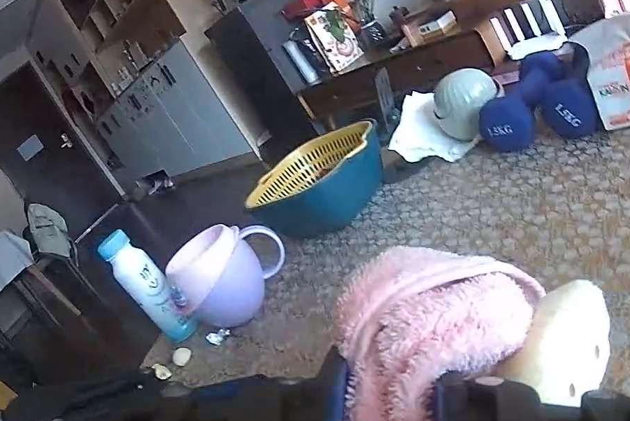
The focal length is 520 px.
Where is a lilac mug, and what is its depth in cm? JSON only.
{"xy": [216, 271], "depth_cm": 51.6}
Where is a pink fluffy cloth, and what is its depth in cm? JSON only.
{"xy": [418, 315], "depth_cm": 12.4}
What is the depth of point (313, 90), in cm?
257.4
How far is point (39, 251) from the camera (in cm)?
273.1
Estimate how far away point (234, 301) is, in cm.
53.9
